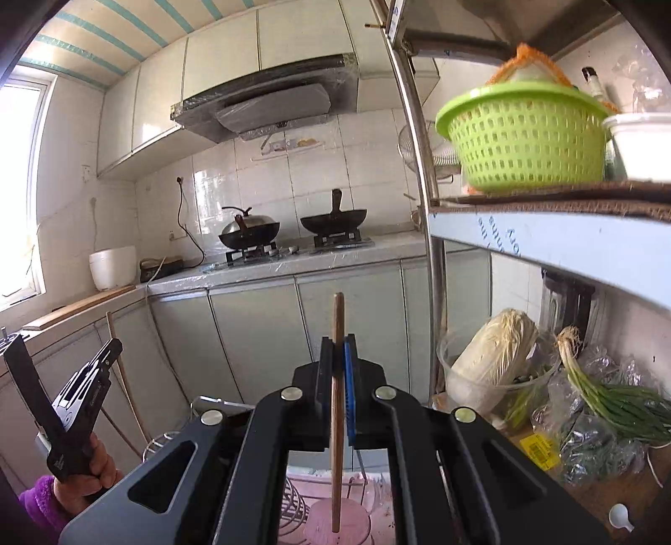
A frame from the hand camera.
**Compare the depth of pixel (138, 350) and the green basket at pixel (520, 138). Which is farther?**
pixel (138, 350)

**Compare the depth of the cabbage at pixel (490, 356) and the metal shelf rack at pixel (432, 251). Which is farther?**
metal shelf rack

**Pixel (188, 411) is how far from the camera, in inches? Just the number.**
43.7

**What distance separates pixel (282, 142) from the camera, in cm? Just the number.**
134.9

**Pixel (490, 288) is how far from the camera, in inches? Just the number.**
35.8

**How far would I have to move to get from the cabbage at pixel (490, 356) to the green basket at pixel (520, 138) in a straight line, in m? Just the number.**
0.337

